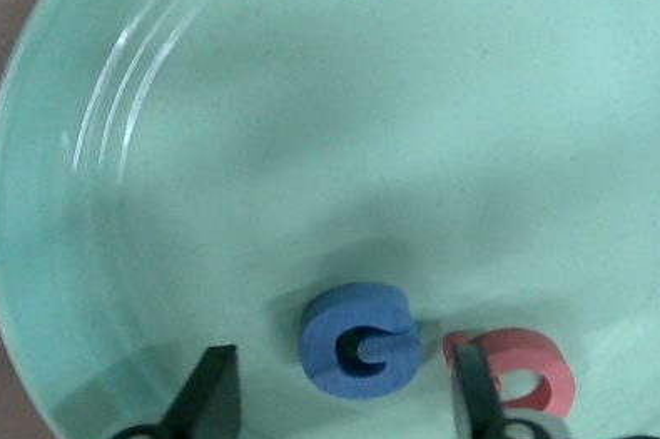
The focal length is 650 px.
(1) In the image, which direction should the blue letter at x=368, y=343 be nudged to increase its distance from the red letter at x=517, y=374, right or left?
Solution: left
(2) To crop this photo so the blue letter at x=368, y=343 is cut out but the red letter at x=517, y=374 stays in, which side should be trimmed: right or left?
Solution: left
